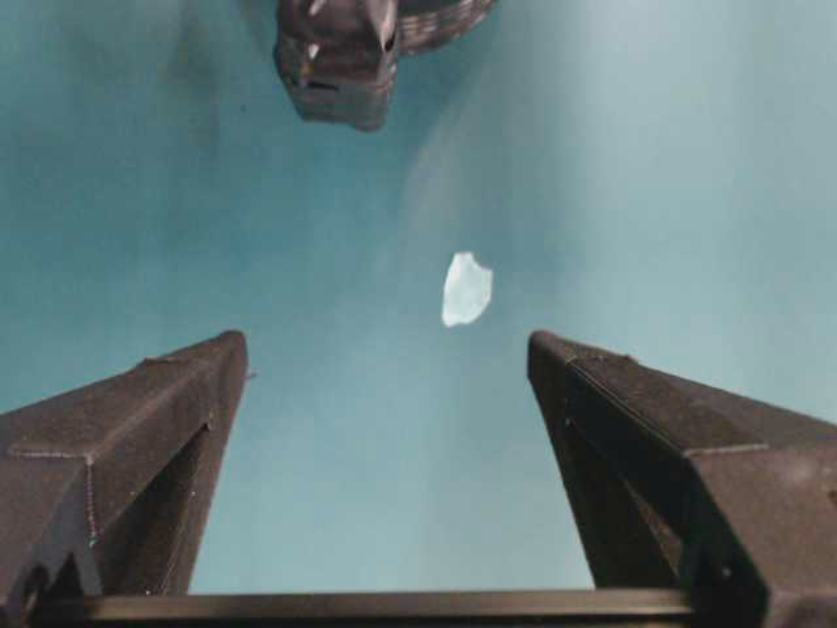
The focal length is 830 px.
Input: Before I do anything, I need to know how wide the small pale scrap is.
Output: 1.2 centimetres.
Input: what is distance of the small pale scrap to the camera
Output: 21.0 centimetres.
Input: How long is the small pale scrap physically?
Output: 1.8 centimetres.
